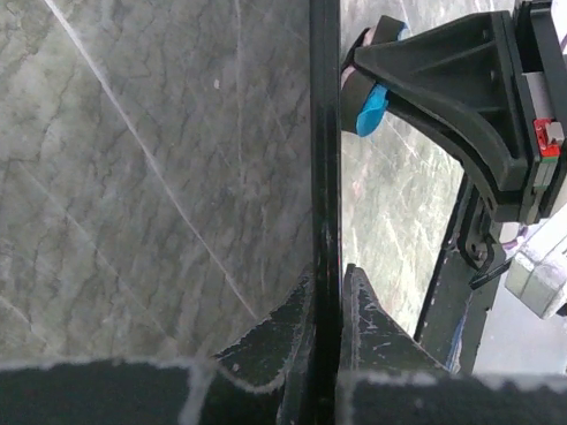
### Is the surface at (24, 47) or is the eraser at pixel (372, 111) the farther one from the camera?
The eraser at pixel (372, 111).

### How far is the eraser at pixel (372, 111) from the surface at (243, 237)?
10 cm.

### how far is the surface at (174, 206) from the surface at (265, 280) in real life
7 cm.

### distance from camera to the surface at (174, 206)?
23 cm.

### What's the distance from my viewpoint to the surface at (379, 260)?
35 cm.

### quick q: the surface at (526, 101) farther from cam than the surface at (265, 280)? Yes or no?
No.

